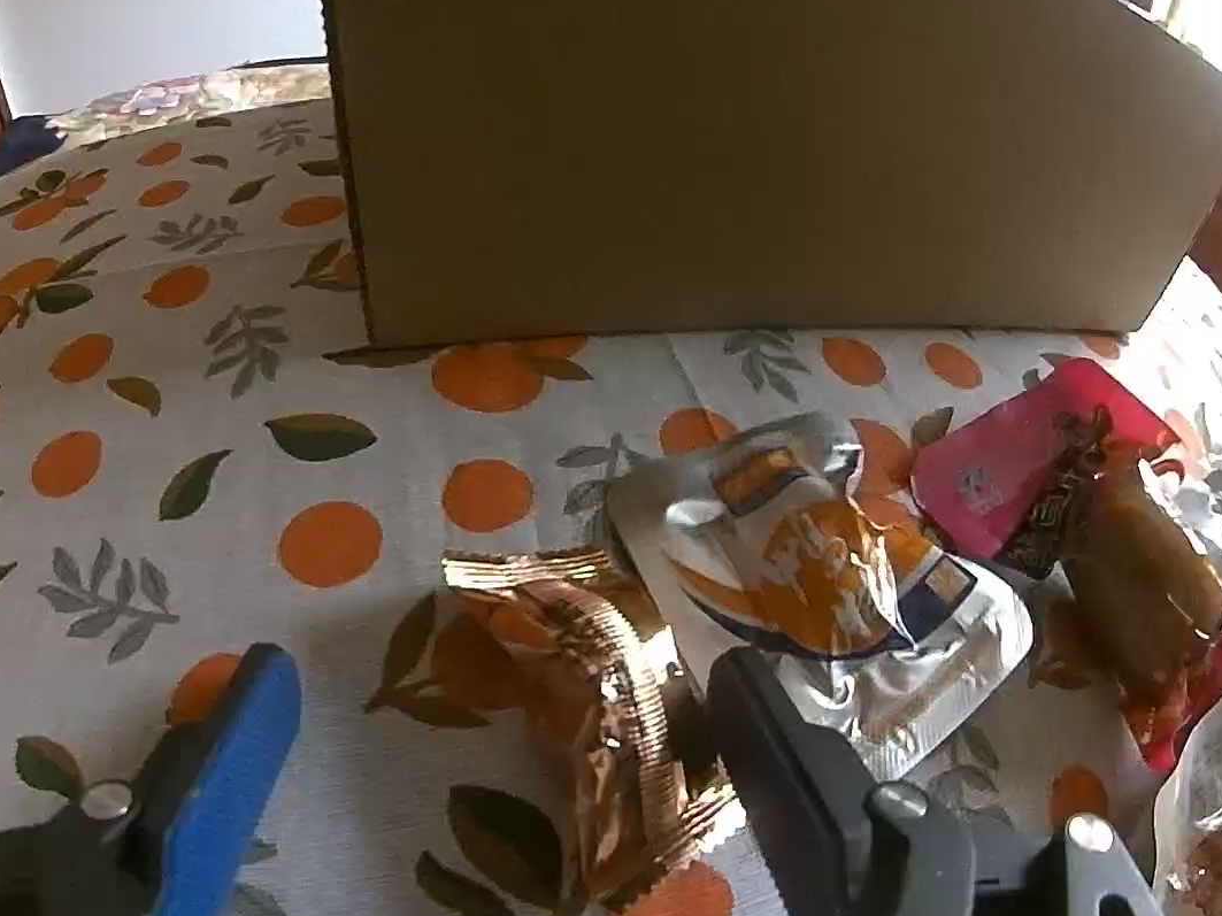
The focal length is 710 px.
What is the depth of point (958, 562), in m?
0.12
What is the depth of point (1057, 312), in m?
0.19
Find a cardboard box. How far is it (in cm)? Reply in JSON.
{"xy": [636, 83], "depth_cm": 12.2}
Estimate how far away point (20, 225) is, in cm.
22.8
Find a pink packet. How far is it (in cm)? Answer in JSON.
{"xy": [981, 477], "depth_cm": 14.4}
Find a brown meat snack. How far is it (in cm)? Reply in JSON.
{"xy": [591, 648], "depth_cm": 10.8}
